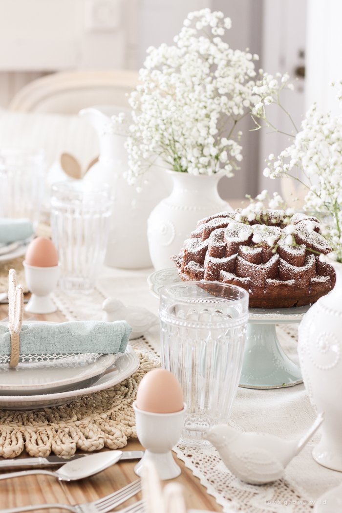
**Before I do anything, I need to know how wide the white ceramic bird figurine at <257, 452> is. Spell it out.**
Five centimetres

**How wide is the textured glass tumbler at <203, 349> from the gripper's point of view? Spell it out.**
Nine centimetres

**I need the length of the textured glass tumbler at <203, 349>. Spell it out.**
Seventeen centimetres

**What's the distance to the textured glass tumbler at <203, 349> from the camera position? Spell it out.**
Ninety-one centimetres

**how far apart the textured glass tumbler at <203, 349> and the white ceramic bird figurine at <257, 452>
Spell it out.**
Twelve centimetres

